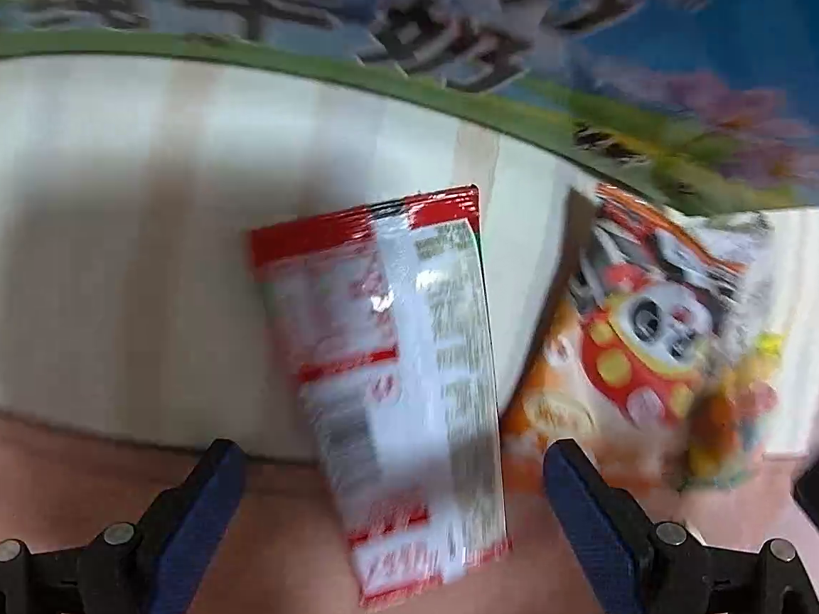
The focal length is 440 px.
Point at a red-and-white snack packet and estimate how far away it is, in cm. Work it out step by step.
Location: (403, 387)
Edges: (307, 419), (495, 380)
Span in the image = √((495 - 307)² + (419 - 380)²) = 192 px
True span ≈ 4.9 cm
Depth = focal length × true span / span in the image = 440 × 4.9 / 192 = 11.2 cm
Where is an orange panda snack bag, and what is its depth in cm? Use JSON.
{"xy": [638, 352], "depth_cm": 12.7}
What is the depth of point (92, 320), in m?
0.084
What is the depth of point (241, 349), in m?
0.094
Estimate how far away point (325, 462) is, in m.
0.103
